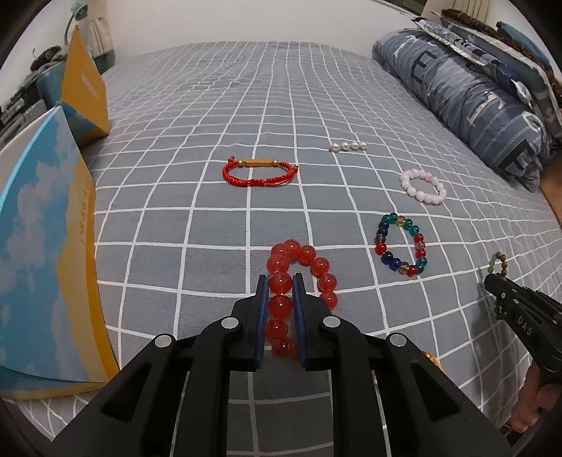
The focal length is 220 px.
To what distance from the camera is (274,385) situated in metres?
0.107

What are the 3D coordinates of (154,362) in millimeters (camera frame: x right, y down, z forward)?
(-38, 40, 49)

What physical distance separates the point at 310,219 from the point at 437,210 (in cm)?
17.3

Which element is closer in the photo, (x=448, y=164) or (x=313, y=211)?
(x=313, y=211)

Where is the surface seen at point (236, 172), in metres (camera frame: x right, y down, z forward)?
(-0.044, -0.060, 0.215)

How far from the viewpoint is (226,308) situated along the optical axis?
136mm

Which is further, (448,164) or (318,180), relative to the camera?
(448,164)

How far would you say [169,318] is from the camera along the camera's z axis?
126mm

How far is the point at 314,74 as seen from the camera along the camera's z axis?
1.871ft

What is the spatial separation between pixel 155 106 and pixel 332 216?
1.433ft

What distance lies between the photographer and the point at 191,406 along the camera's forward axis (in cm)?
3.7

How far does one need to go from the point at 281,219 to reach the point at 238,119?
0.219m

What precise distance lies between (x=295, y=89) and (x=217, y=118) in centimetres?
25.9

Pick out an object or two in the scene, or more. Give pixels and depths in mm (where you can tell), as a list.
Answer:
- bed (210, 218): 176 mm
- red bead bracelet (301, 266)

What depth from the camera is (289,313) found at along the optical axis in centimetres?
11.5

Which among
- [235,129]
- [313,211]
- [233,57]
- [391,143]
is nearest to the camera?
[313,211]

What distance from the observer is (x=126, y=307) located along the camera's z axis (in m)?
0.125

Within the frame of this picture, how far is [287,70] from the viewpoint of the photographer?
567 millimetres
